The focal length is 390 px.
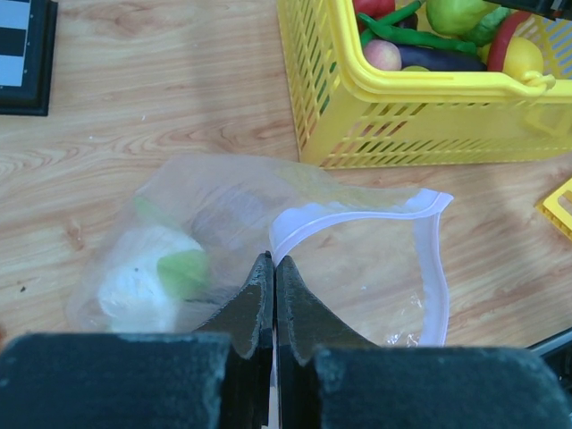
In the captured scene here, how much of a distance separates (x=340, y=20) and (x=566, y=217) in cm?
48.3

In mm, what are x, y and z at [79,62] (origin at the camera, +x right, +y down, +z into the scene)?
(-251, -185, 463)

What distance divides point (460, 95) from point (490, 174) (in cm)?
33.1

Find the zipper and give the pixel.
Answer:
[430, 268]

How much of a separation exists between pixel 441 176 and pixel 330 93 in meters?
0.275

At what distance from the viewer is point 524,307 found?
51.4 centimetres

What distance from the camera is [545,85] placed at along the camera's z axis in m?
0.284

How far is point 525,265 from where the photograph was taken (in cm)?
53.3

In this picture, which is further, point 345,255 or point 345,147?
point 345,255

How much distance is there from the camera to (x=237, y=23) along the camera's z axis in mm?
529

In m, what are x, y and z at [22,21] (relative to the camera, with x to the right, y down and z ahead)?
(-0.293, -0.215, 0.421)

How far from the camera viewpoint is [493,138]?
1.400ft

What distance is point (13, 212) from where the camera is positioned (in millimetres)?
401

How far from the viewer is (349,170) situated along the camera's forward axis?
0.508 meters

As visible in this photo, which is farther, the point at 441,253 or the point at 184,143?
the point at 441,253

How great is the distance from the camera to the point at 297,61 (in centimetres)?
44.7

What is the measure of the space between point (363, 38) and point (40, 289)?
0.458 metres

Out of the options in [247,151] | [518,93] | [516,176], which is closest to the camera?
[518,93]
